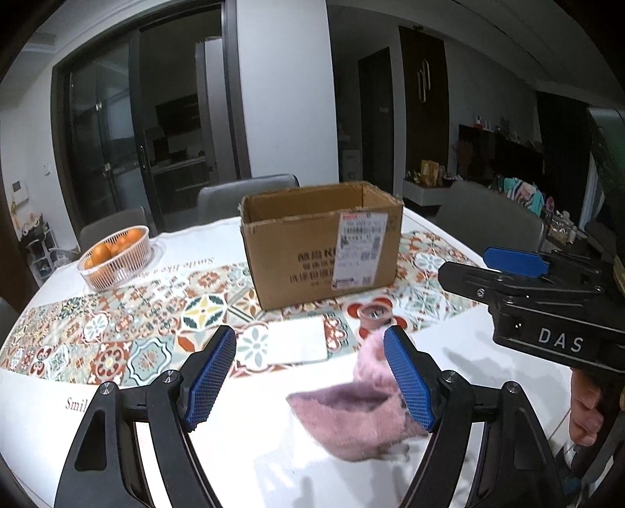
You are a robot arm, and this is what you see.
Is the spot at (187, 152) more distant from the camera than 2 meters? Yes
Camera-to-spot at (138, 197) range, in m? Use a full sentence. The z-distance from the camera to the spot at (138, 197) is 1.39 meters.
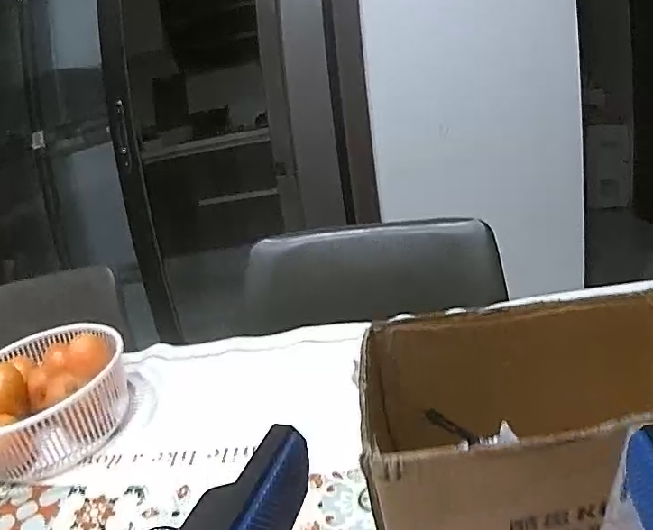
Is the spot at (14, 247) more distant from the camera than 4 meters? No
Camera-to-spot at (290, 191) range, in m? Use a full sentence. The z-distance from the camera to the spot at (290, 191) is 1.79 meters.
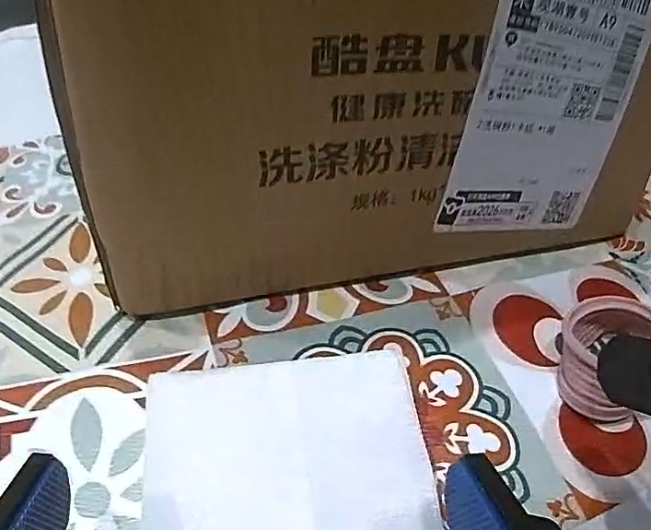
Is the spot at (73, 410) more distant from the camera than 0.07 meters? Yes
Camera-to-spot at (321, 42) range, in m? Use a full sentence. The z-distance from the camera to the spot at (321, 42) is 0.14 meters.
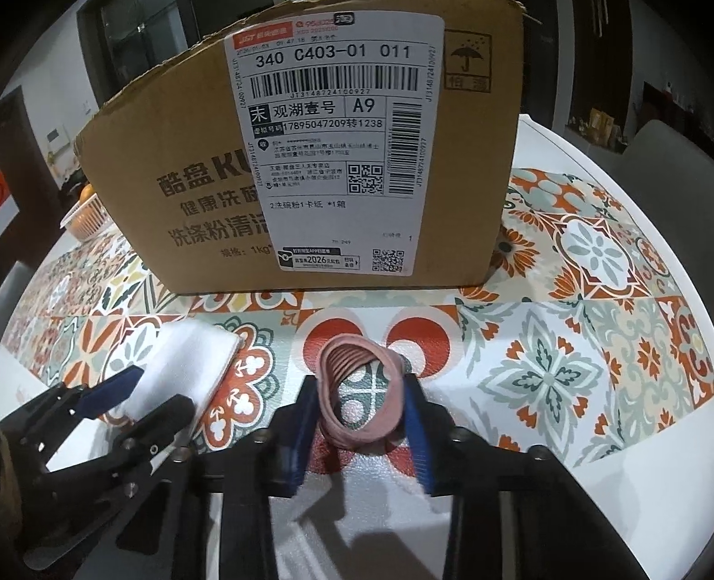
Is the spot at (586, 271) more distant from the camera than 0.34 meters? No
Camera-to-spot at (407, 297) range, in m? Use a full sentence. The z-distance from the camera to the spot at (407, 297) is 0.16 meters.
